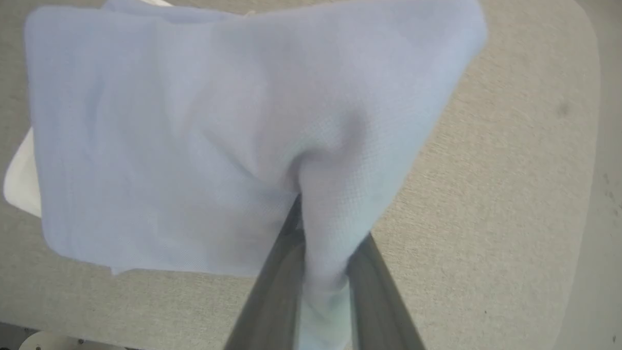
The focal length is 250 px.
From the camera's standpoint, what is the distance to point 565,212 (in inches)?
10.11

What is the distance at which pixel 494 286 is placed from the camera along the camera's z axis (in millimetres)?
240

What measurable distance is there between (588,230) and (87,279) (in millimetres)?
487

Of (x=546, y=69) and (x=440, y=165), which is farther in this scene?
(x=546, y=69)

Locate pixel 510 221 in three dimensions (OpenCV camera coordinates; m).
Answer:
(0.197, 0.046, 0.242)

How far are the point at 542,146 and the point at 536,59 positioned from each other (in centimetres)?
9.4

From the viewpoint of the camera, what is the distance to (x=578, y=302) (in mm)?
261

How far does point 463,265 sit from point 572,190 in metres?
0.158

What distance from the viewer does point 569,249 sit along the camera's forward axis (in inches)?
10.16

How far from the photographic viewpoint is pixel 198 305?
203 millimetres

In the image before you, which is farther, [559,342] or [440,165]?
[559,342]

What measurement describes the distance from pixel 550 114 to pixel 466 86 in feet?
0.363

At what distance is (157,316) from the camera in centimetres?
20.0

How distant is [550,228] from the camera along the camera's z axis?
25.2cm

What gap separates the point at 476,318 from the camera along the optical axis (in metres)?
0.238

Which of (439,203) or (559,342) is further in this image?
(559,342)

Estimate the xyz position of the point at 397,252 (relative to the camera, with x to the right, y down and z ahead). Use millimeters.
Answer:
(77, 68, 221)
